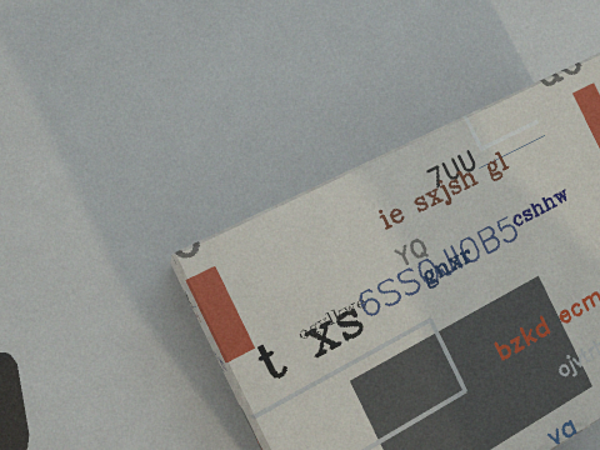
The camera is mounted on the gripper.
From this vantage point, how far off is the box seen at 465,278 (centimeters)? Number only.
17.2
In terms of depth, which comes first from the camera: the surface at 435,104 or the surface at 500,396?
surface at 500,396
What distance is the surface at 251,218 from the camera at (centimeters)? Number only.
16.3
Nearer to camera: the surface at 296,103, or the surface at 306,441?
surface at 306,441
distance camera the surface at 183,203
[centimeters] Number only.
20.4
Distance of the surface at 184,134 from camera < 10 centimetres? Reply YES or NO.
NO
